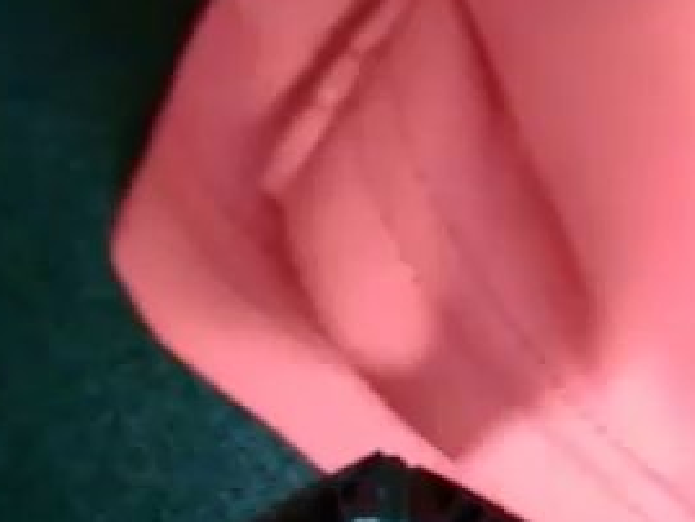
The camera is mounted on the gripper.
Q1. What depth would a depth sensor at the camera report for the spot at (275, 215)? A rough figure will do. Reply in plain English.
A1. From the lens, the spot at (275, 215) is about 13 centimeters away.

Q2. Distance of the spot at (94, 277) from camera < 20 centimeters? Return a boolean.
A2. true

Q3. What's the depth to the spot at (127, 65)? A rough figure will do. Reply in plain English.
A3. The camera depth at the spot at (127, 65) is 13 centimeters.

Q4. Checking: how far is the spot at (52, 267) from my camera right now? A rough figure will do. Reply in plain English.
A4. Looking through the camera, the spot at (52, 267) is about 15 centimeters away.

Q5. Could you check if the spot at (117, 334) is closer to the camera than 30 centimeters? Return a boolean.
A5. true

